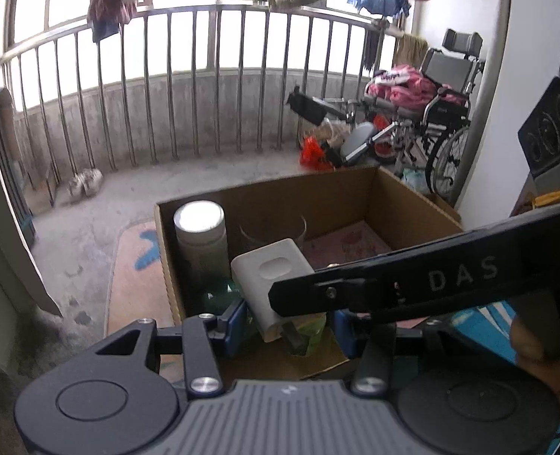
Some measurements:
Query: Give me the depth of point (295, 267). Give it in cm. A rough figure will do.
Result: About 17 centimeters.
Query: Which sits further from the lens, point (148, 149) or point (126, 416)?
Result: Point (148, 149).
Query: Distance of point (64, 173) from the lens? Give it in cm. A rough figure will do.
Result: About 159 centimeters.
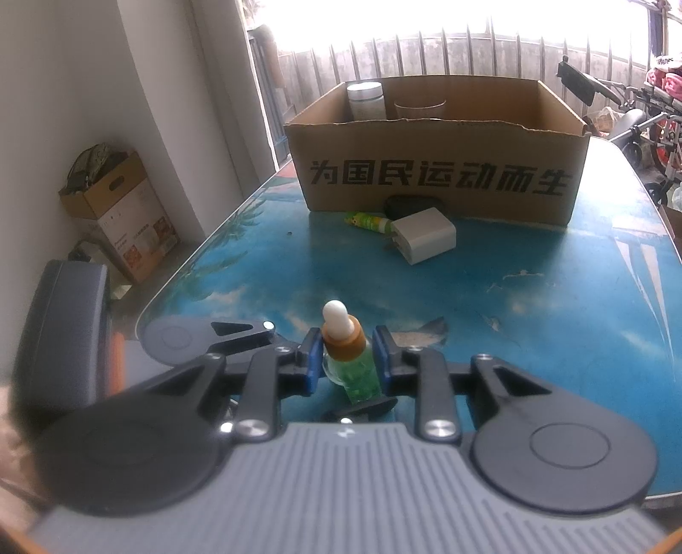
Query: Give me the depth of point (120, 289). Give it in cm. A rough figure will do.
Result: About 115 centimeters.
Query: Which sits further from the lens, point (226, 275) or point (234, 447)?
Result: Point (226, 275).
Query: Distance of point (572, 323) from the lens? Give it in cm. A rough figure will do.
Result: About 21 centimeters.
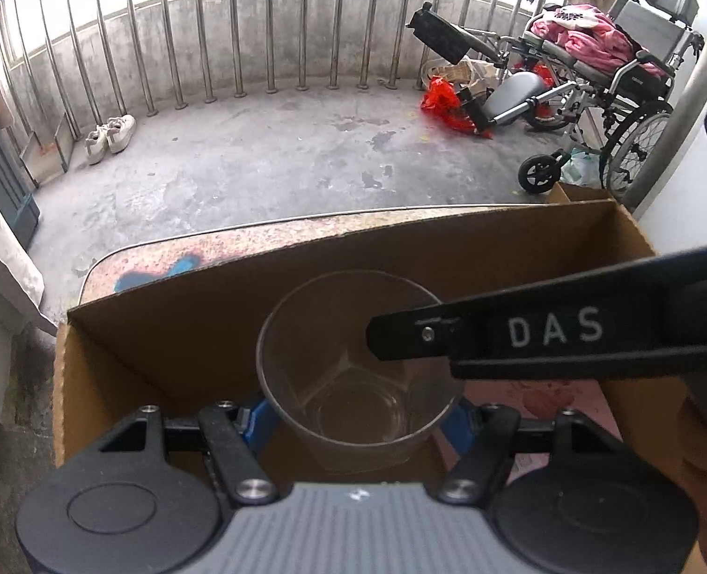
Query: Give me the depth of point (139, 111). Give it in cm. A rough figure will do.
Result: About 134 centimeters.
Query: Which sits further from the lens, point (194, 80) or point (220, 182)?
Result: Point (194, 80).
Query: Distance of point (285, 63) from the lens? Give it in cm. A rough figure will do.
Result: About 141 centimeters.
